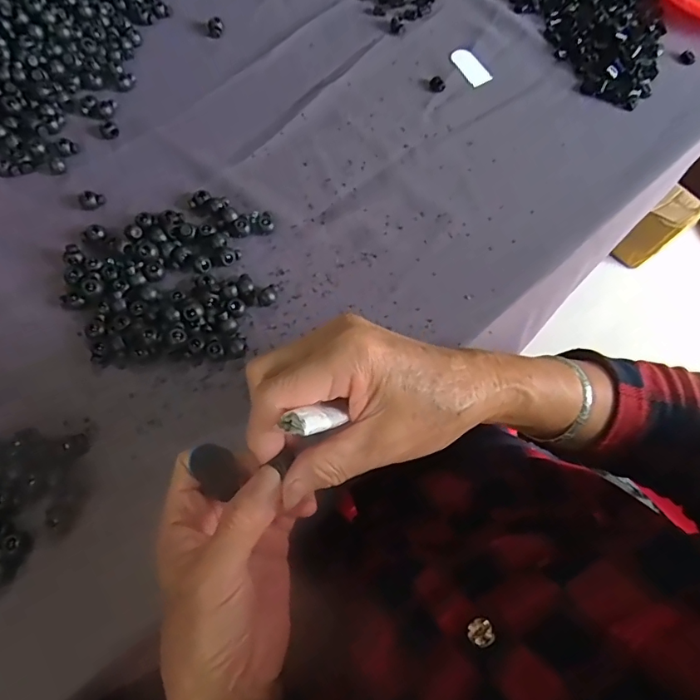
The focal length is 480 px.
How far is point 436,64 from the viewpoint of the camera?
497mm

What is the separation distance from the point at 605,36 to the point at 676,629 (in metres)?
0.552

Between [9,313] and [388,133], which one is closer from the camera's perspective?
[9,313]

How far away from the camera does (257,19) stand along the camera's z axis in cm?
51.2

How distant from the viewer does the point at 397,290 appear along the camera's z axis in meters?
0.401

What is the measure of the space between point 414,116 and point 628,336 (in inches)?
49.43

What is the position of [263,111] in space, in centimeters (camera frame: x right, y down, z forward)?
(-8.5, -23.6, 47.3)

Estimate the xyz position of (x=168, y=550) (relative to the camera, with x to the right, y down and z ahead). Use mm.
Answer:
(-90, 99, 237)

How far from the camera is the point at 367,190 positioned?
438 millimetres

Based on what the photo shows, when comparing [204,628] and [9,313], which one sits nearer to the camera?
[204,628]

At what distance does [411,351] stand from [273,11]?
1.570ft

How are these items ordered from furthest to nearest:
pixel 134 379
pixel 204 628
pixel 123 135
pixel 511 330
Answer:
pixel 123 135 > pixel 511 330 > pixel 134 379 > pixel 204 628

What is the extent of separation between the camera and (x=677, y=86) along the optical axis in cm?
49.1

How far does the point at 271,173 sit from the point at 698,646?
0.429 m

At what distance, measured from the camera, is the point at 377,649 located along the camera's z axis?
11.25 inches

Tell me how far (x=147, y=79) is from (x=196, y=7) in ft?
0.378

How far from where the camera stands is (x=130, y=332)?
1.197 feet

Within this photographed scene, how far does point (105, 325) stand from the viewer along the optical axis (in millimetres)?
369

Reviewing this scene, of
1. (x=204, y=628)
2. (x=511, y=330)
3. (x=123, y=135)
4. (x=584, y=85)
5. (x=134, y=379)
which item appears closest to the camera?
(x=204, y=628)

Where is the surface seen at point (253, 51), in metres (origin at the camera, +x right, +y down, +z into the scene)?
(-0.100, -0.312, 0.499)

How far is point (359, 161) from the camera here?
44.9 centimetres

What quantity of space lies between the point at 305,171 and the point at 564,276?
0.254 meters

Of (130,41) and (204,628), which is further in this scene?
(130,41)
